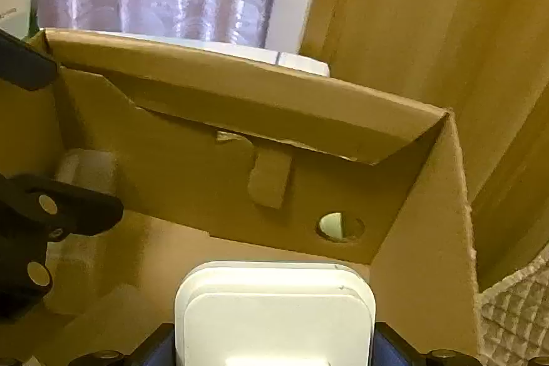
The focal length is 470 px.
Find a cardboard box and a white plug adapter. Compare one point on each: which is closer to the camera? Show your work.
Cardboard box: at (235, 155), depth ≈ 25.2 cm
White plug adapter: at (273, 341), depth ≈ 11.1 cm
Depths: 11.1 < 25.2
Closer to the camera: white plug adapter
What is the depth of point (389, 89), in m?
0.501
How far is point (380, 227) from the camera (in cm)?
27.5
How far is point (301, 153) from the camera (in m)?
0.243
